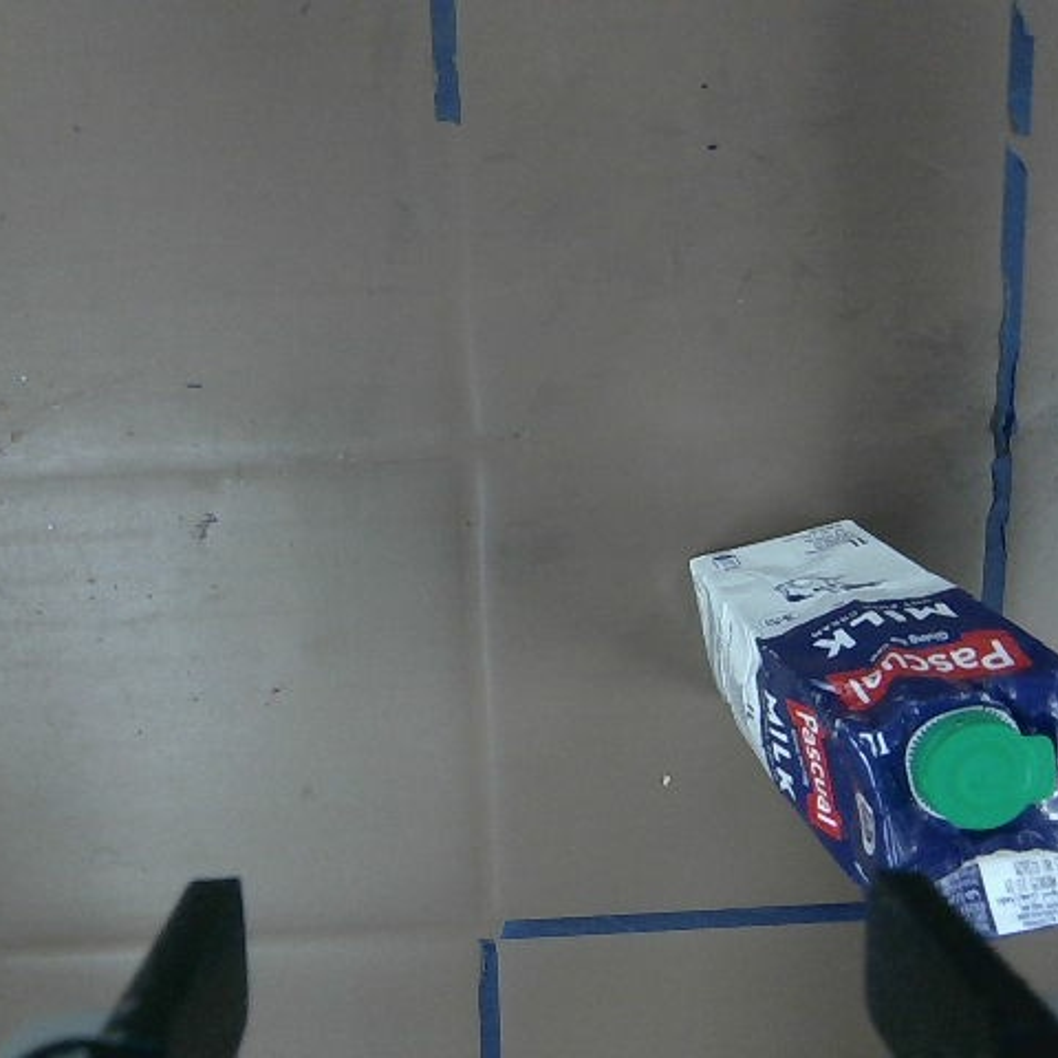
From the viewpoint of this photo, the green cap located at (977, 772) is 10.9 in away.
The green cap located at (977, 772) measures 1.5 in across.
